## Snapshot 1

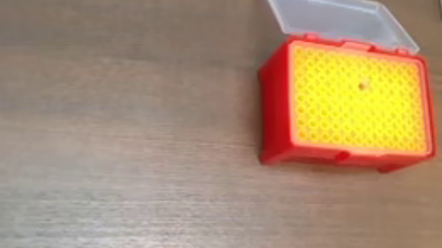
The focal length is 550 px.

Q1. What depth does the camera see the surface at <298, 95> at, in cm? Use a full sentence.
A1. The surface at <298, 95> has a depth from the camera of 39.4 centimeters.

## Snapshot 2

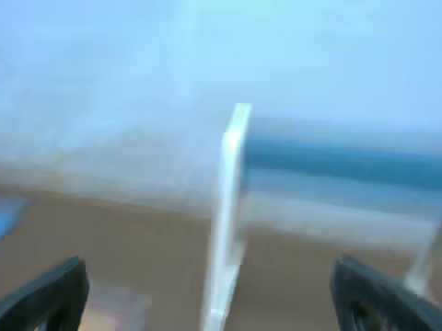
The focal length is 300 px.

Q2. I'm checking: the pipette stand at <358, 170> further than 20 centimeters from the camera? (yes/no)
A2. Yes

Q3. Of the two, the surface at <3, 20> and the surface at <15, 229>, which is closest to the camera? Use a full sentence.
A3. In the depth comparison of the surface at <3, 20> and the surface at <15, 229>, the closer one is the surface at <15, 229>.

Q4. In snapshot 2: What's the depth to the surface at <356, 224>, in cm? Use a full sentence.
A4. The surface at <356, 224> appears at a camera distance of 68.0 centimeters.

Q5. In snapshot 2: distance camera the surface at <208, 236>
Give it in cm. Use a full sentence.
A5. The distance between the lens and the surface at <208, 236> is 62.4 centimeters.

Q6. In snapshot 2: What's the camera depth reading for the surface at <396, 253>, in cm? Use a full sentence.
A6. The distance between the lens and the surface at <396, 253> is 60.6 centimeters.

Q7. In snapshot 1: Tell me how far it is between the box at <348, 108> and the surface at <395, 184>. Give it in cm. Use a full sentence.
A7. The direct distance between the box at <348, 108> and the surface at <395, 184> works out to 10.6 centimeters.

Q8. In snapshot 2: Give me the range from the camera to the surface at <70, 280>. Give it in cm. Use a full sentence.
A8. The camera's distance to the surface at <70, 280> comes out to 8.4 centimeters.

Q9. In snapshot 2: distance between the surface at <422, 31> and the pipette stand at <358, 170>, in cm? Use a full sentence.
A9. Measured in 3D, the distance from the surface at <422, 31> to the pipette stand at <358, 170> is 38.0 centimeters.

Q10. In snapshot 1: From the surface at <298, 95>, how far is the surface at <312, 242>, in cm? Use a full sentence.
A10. The segment joining the surface at <298, 95> and the surface at <312, 242> has a length of 12.0 centimeters.

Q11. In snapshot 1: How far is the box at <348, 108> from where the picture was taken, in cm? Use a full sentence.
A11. As far as I can tell, the box at <348, 108> is 40.5 centimeters from the camera.

